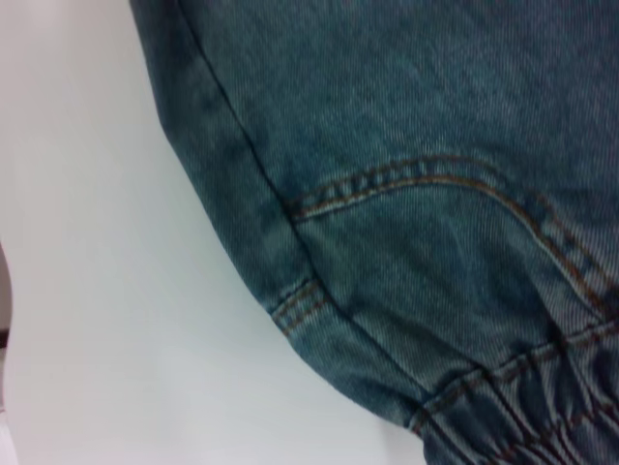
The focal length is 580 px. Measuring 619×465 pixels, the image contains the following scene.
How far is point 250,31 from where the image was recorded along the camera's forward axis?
0.23m

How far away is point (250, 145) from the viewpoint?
0.23 meters

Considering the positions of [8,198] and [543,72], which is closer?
[543,72]

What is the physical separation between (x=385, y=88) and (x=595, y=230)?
84 millimetres

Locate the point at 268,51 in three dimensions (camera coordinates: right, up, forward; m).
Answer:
(-0.018, 0.070, 0.225)

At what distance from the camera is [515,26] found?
19.6cm

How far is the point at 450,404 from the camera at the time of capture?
20.2 centimetres

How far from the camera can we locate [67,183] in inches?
10.09

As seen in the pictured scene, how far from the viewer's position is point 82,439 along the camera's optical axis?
0.25 m

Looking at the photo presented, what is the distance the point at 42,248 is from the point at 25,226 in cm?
1.3

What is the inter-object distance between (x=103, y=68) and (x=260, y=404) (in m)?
0.15

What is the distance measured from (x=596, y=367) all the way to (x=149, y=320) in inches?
6.58

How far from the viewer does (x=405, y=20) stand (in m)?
0.21

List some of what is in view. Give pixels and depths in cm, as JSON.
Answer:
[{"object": "gathered waistband", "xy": [522, 408], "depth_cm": 19.4}]

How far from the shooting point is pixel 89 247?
25.3 centimetres

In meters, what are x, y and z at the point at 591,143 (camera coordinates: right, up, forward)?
(0.086, 0.028, 0.186)
